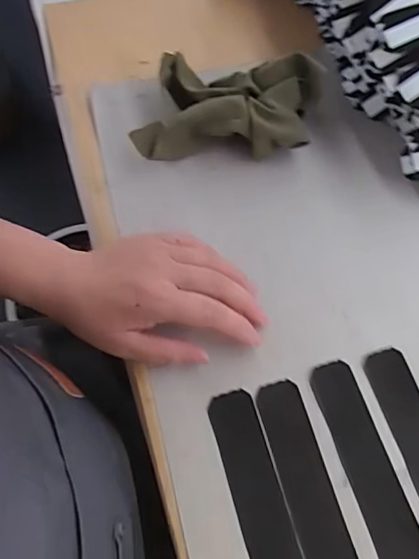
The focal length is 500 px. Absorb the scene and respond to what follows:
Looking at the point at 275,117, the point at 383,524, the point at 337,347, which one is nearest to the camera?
the point at 383,524

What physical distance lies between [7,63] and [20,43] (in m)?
0.091

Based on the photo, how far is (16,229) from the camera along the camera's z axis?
1.270ft

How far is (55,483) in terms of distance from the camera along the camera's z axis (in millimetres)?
299

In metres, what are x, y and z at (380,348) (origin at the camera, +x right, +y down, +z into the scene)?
(0.131, 0.052, 0.374)

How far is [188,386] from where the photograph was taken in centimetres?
35.9

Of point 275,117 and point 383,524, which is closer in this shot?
point 383,524

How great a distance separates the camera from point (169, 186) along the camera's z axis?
43.2 centimetres

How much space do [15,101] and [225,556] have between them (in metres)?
1.157

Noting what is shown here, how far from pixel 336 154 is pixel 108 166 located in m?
0.202

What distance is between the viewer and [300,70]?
0.418 metres

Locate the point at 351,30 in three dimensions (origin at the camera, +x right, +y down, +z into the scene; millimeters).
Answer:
(130, -226, 429)

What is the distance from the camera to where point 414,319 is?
1.241 feet

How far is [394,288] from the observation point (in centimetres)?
39.1

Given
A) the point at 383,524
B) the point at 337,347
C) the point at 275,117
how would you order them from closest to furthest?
the point at 383,524 < the point at 337,347 < the point at 275,117

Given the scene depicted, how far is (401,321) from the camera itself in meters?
0.377

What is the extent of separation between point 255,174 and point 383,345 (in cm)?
18.3

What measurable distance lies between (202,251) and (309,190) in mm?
124

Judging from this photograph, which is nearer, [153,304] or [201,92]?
[153,304]

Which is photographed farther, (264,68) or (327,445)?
(264,68)

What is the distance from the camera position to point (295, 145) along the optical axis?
43.3 centimetres

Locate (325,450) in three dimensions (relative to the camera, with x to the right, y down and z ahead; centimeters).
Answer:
(8.0, 11.6, 34.2)

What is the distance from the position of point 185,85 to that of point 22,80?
89.6 centimetres
